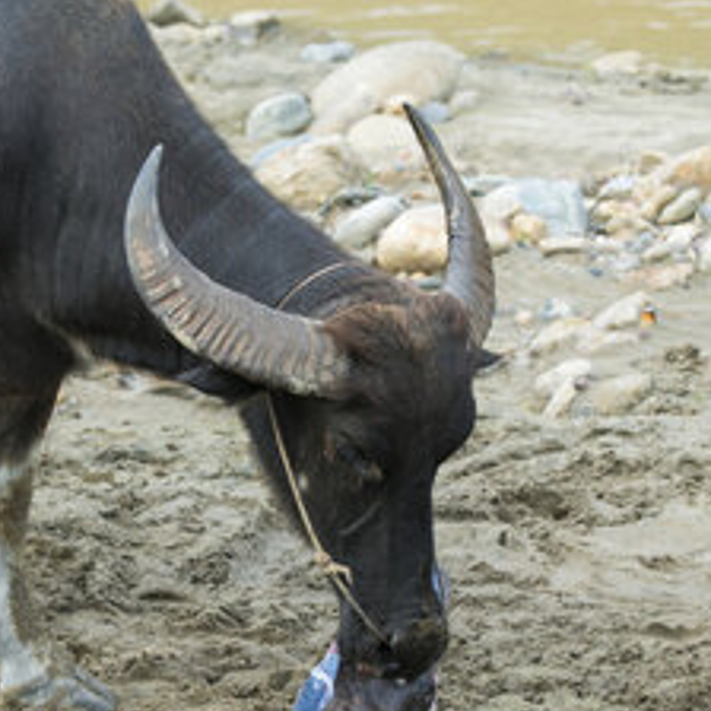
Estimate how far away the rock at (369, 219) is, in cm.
1704.7
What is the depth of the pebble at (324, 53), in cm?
2435.9
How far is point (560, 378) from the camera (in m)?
14.812
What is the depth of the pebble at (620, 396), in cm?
1439.8
